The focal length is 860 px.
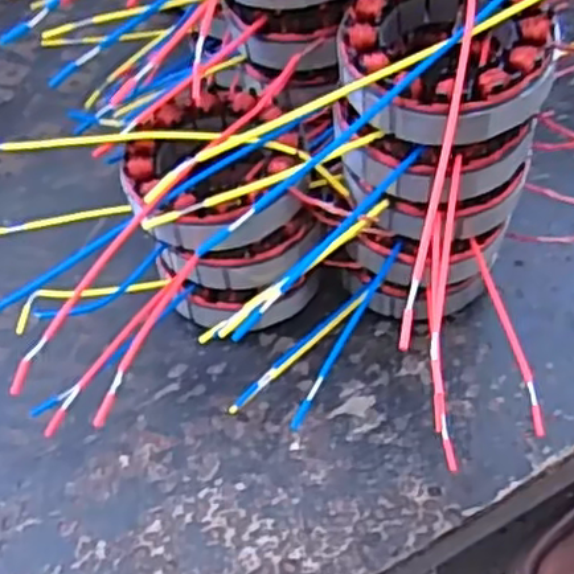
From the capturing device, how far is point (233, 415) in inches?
16.64

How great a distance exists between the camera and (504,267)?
47.8 cm

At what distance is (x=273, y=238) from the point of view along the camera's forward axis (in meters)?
0.411

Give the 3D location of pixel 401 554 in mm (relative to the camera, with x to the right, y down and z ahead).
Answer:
(51, 121, 376)

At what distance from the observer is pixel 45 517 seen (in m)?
0.395

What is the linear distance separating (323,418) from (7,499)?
15.4 centimetres

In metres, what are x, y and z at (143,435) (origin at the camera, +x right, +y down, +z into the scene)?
(-0.070, 0.073, 0.419)

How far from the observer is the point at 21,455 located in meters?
0.415

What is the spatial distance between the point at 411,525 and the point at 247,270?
0.143 meters

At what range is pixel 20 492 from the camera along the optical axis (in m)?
0.403

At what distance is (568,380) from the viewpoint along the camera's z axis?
16.85 inches

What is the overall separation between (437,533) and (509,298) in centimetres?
14.6

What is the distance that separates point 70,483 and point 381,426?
151 mm

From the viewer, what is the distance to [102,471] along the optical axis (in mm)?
408

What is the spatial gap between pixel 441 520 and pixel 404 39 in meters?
0.216

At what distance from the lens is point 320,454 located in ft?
1.340

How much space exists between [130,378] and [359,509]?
13.6cm

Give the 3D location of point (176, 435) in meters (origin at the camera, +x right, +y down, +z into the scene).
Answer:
(-0.054, 0.073, 0.419)
